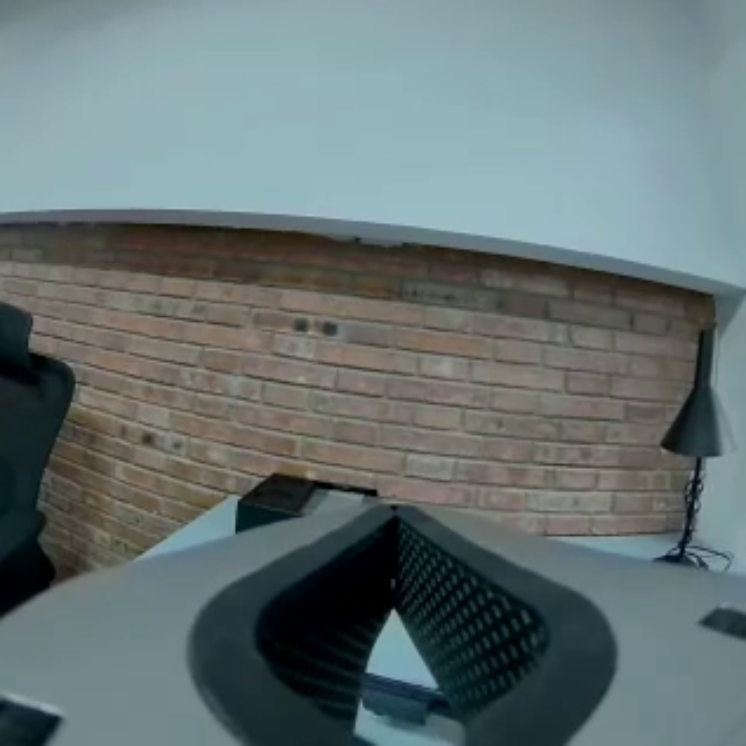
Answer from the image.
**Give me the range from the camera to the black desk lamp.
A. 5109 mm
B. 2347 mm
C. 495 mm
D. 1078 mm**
C. 495 mm

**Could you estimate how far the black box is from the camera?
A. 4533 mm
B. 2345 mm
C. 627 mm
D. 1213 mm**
C. 627 mm

